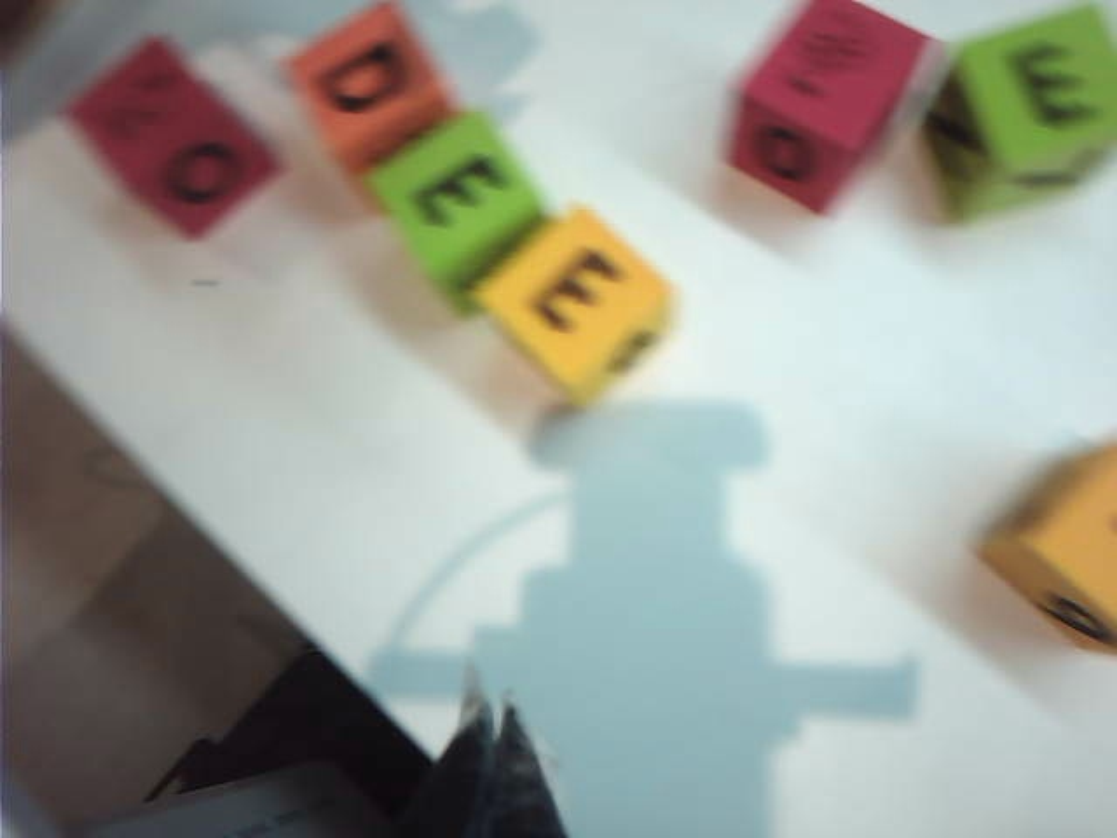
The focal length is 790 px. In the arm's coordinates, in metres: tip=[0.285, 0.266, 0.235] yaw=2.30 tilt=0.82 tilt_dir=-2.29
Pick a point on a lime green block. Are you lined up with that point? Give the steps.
Lime green block: pixel (456, 191)
Going straight down, the gripper lands at: (621, 660)
Gap right in the image ≈ -0.057 m
Gap up in the image ≈ 0.165 m
Image right, in the arm's axes = (cos(yaw), sin(yaw)) = (cos(2.30), sin(2.30)) = (-0.666, 0.746)
Image up, in the arm's axes = (-sin(yaw), cos(yaw)) = (-0.746, -0.666)
Move = gap right · image right + gap up · image up = -0.057 · (-0.666, 0.746) + 0.165 · (-0.746, -0.666) = (-0.085, -0.152) m
Target = tip + move = (0.285, 0.266) + (-0.085, -0.152) = (0.200, 0.114) m
Distance to move = √((-0.085)² + (-0.152)²) = 0.174 m
Lined up (within 0.02 m)? 0.174 ≥ 0.02, so no
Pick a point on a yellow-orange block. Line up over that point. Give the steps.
Yellow-orange block: pixel (576, 297)
Going straight down, the gripper lands at: (621, 660)
Gap right in the image ≈ -0.012 m
Gap up in the image ≈ 0.122 m
Image right, in the arm's axes = (cos(yaw), sin(yaw)) = (cos(2.30), sin(2.30)) = (-0.666, 0.746)
Image up, in the arm's axes = (-sin(yaw), cos(yaw)) = (-0.746, -0.666)
Move = gap right · image right + gap up · image up = -0.012 · (-0.666, 0.746) + 0.122 · (-0.746, -0.666) = (-0.083, -0.090) m
Target = tip + move = (0.285, 0.266) + (-0.083, -0.090) = (0.202, 0.176) m
Distance to move = √((-0.083)² + (-0.090)²) = 0.122 m
Lined up already (within 0.02 m)? 0.122 ≥ 0.02, so no
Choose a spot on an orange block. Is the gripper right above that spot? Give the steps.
Orange block: pixel (370, 86)
Going straight down, the gripper lands at: (621, 660)
Gap right in the image ≈ -0.091 m
Gap up in the image ≈ 0.207 m
Image right, in the arm's axes = (cos(yaw), sin(yaw)) = (cos(2.30), sin(2.30)) = (-0.666, 0.746)
Image up, in the arm's axes = (-sin(yaw), cos(yaw)) = (-0.746, -0.666)
Move = gap right · image right + gap up · image up = -0.091 · (-0.666, 0.746) + 0.207 · (-0.746, -0.666) = (-0.094, -0.206) m
Target = tip + move = (0.285, 0.266) + (-0.094, -0.206) = (0.191, 0.060) m
Distance to move = √((-0.094)² + (-0.206)²) = 0.226 m
Lined up (within 0.02 m)? 0.226 ≥ 0.02, so no
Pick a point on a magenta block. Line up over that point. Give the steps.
Magenta block: pixel (164, 131)
Going straight down, the gripper lands at: (621, 660)
Gap right in the image ≈ -0.175 m
Gap up in the image ≈ 0.197 m
Image right, in the arm's axes = (cos(yaw), sin(yaw)) = (cos(2.30), sin(2.30)) = (-0.666, 0.746)
Image up, in the arm's axes = (-sin(yaw), cos(yaw)) = (-0.746, -0.666)
Move = gap right · image right + gap up · image up = -0.175 · (-0.666, 0.746) + 0.197 · (-0.746, -0.666) = (-0.030, -0.262) m
Target = tip + move = (0.285, 0.266) + (-0.030, -0.262) = (0.255, 0.004) m
Distance to move = √((-0.030)² + (-0.262)²) = 0.264 m
Lined up already (within 0.02 m)? 0.264 ≥ 0.02, so no
